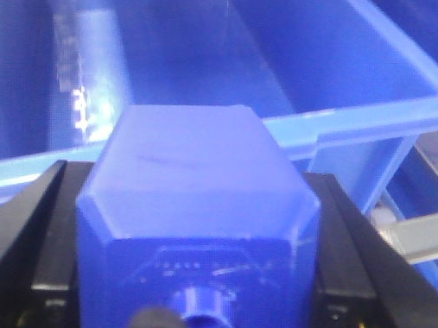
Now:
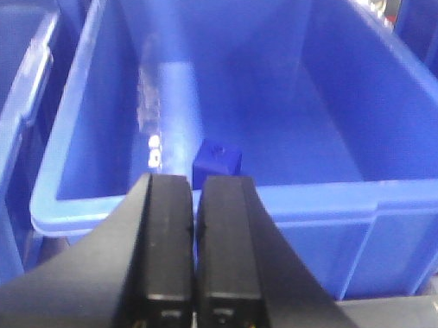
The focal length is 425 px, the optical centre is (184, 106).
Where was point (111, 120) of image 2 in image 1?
[20, 76]
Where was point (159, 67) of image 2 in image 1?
[76, 16]
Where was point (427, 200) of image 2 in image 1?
[369, 127]
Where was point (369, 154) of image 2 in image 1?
[304, 90]
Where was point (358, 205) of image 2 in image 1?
[297, 139]
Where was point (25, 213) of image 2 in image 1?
out of view
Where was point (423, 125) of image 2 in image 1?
[359, 51]
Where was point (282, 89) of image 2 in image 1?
[212, 31]
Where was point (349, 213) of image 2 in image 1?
[288, 149]
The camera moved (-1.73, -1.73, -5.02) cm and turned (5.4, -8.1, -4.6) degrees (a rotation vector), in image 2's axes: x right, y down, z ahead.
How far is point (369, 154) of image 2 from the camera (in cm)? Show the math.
In image 1: (304, 90)
Lens distortion: small
With the camera's turn undone = (304, 90) rotated by (-5.4, 8.1, 4.6) degrees = (372, 143)
Disparity in y = 143 − 154 = -11 px
Pixels from centre = 143 − 106 = 37 px
Depth = (focal length × move down − pixels from centre × move ahead) / disparity = (425 × (-1.73) − 37 × (-5.02)) / (-11) = (-735.25 − (-185.74)) / (-11) = -549.51 / (-11) = 50.0 cm
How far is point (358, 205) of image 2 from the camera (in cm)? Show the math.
In image 1: (297, 139)
Lens distortion: small
With the camera's turn undone = (297, 139) rotated by (-5.4, 8.1, 4.6) degrees = (361, 195)
Disparity in y = 195 − 205 = -10 px
Pixels from centre = 195 − 106 = 89 px
Depth = (focal length × move down − pixels from centre × move ahead) / disparity = (425 × (-1.73) − 89 × (-5.02)) / (-10) = (-735.25 − (-446.78)) / (-10) = -288.47 / (-10) = 28.8 cm
